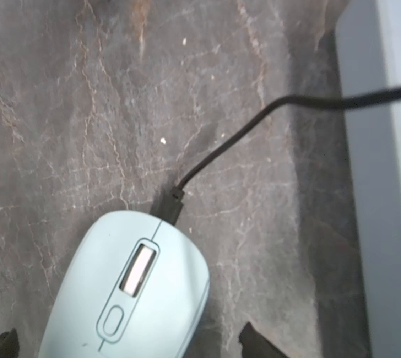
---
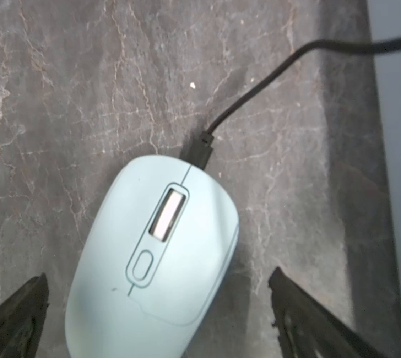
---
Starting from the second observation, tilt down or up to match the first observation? Up
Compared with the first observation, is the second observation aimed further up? No
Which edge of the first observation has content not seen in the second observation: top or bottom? Top
